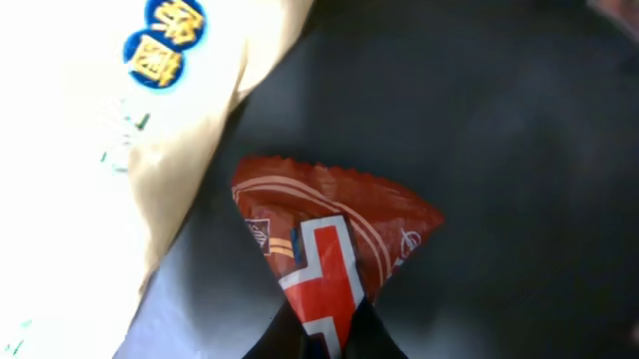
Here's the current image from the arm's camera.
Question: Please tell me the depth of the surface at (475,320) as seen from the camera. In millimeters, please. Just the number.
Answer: 98

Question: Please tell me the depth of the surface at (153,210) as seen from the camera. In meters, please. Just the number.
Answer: 0.077

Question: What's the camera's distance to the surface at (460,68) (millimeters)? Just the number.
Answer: 90

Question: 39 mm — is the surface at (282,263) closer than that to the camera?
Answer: nope

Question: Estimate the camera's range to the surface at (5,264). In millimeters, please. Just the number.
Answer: 69

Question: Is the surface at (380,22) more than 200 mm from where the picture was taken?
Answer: nope

